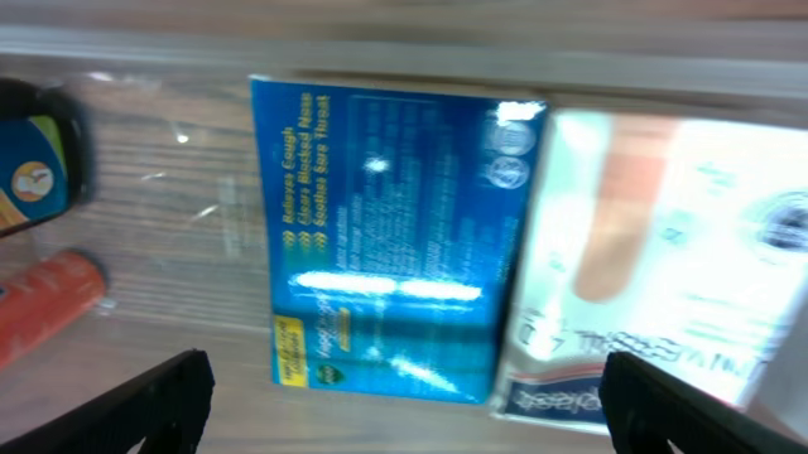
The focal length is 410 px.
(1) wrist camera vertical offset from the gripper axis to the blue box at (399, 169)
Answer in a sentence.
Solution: To bring the jaws onto the blue box vertically in the wrist view, the gripper should travel 3.6 centimeters up.
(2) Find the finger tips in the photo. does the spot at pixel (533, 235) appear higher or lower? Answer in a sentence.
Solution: In the photo, the spot at pixel (533, 235) appears higher than the finger tips.
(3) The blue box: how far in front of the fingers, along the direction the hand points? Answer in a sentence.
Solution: The approach-axis offset between the TCP and the blue box is 4.6 centimeters.
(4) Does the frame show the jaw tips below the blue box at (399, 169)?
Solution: Yes.
